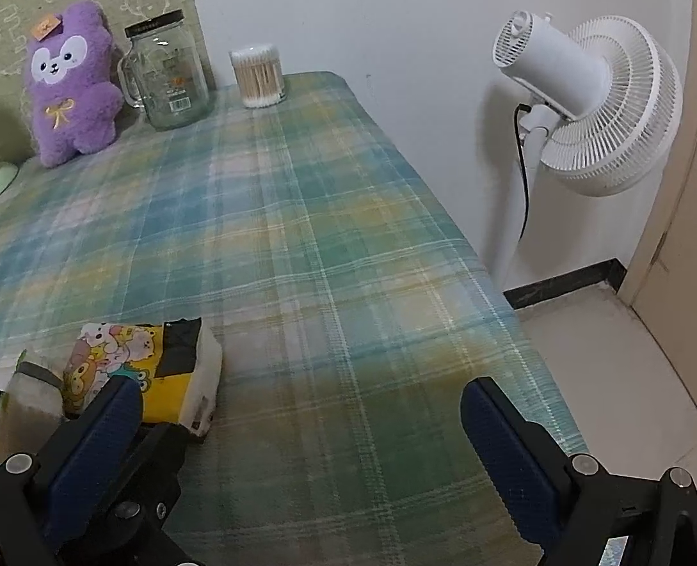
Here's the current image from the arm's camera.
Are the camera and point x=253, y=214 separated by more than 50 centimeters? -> No.
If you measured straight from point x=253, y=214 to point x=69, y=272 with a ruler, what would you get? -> 14.8 centimeters.
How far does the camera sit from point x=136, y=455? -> 9.9 centimeters.
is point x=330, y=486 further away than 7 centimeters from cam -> Yes.
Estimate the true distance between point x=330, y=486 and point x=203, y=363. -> 7.1 centimeters.
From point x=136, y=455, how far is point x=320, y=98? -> 42.1 centimeters.
